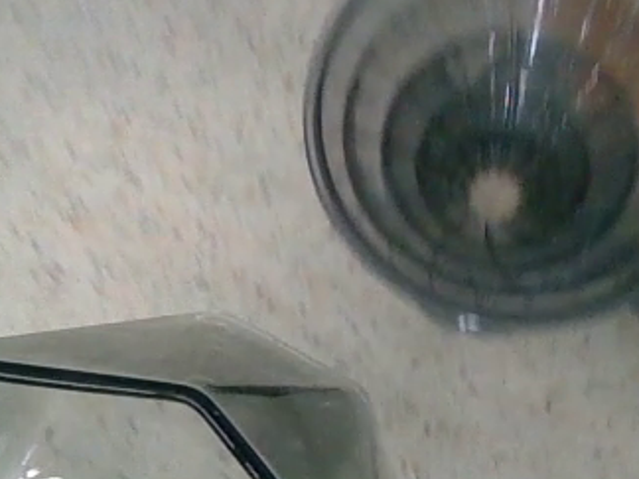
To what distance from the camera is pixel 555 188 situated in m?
0.24

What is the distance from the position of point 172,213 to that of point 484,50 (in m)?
0.12

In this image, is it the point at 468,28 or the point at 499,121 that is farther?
the point at 499,121

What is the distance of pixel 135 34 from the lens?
0.974ft

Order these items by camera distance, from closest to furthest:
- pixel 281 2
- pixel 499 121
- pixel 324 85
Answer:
1. pixel 324 85
2. pixel 499 121
3. pixel 281 2

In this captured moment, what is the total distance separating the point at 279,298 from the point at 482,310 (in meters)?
0.10

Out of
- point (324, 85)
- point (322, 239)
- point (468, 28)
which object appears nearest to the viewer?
point (324, 85)

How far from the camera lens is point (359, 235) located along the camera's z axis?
7.33 inches

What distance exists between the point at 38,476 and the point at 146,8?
208 millimetres

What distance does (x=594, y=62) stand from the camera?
21.3 cm

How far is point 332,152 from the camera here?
7.60 inches

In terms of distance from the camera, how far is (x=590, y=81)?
21.7 cm

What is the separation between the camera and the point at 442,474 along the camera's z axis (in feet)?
0.82

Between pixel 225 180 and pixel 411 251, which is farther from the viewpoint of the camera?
pixel 225 180

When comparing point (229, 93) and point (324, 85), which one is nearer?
point (324, 85)

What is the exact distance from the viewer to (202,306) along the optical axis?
0.27 metres

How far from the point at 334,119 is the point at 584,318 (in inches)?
3.09

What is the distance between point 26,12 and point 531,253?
0.696 ft

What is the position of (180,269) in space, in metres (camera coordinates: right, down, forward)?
(-0.049, 0.011, 0.276)

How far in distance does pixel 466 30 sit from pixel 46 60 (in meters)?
0.17

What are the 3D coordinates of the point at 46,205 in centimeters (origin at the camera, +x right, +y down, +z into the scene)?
(-9.9, -1.2, 28.7)

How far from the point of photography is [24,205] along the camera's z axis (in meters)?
0.29

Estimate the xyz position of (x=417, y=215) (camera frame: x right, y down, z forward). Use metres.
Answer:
(0.028, -0.007, 0.222)
